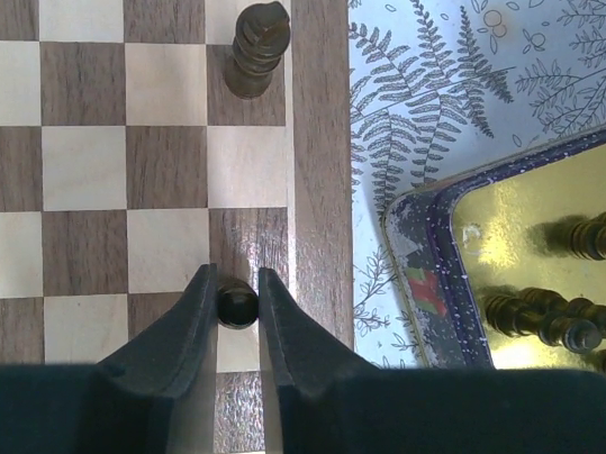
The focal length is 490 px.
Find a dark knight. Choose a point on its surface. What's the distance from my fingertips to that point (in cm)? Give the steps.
Where the fingertips would meet: pixel (241, 277), depth ≈ 14.9 cm
Dark knight: pixel (255, 48), depth ≈ 13.8 cm
Forward = object depth - fingertip depth = 13.8 - 14.9 = -1.1 cm
Right of the fingertips ≈ 0.4 cm
Down from the fingertips ≈ -6.7 cm
Straight-line distance = √(forward² + right² + down²) = √((-1.1)² + 0.4² + (-6.7)²) = 6.8 cm
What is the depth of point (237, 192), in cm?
18.2
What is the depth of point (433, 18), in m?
0.218
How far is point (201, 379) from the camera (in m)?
0.077
